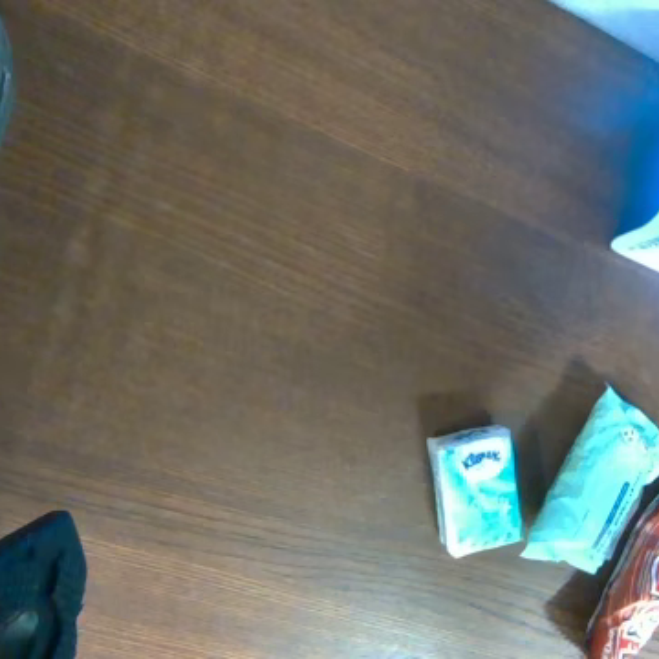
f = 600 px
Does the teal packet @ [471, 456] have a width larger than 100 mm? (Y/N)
N
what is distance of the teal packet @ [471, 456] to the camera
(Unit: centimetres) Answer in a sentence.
The teal packet @ [471, 456] lies at roughly 37.9 cm from the camera.
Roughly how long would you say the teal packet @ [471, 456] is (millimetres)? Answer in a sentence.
The actual length of the teal packet @ [471, 456] is close to 78 mm.
